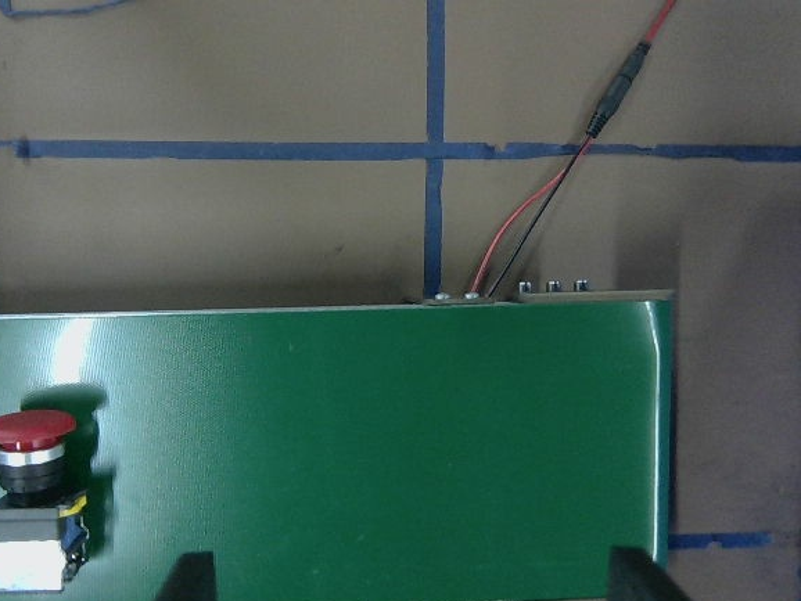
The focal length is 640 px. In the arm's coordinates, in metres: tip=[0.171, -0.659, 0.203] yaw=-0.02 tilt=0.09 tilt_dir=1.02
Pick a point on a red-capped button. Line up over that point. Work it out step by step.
Red-capped button: at (27, 429)
Spot straight below the gripper: (374, 444)
Offset right in the picture ≈ -0.158 m
Offset up in the picture ≈ 0.015 m
Picture right, in the arm's axes = (cos(yaw), sin(yaw)) = (cos(-0.02), sin(-0.02)) = (1.000, -0.020)
Picture up, in the arm's axes = (-sin(yaw), cos(yaw)) = (0.020, 1.000)
Move = offset right × picture right + offset up × picture up = -0.158 × (1.000, -0.020) + 0.015 × (0.020, 1.000) = (-0.158, 0.018) m
Target = tip + move = (0.171, -0.659) + (-0.158, 0.018) = (0.013, -0.641) m
Length of the move = √((-0.158)² + 0.018²) = 0.159 m
Lined up already (within 0.02 m)? 0.159 ≥ 0.02, so no
